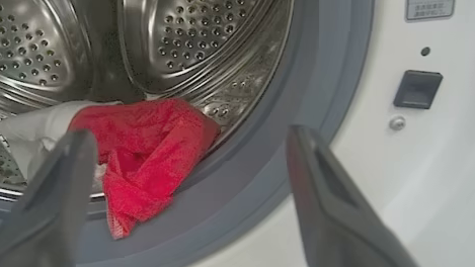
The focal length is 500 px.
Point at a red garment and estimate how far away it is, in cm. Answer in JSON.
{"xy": [155, 136], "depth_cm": 31.8}
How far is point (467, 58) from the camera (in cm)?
25.5
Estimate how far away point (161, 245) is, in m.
0.294
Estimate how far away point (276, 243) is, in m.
0.307
